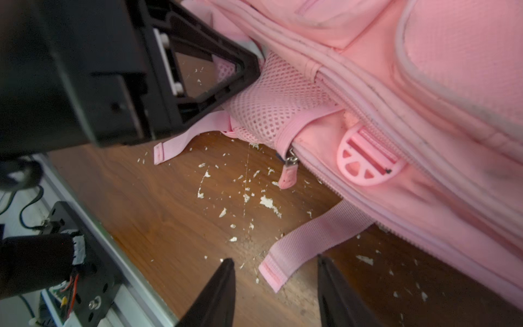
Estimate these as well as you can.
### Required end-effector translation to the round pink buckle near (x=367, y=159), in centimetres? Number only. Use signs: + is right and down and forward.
(6.2, -4.0, 3.9)

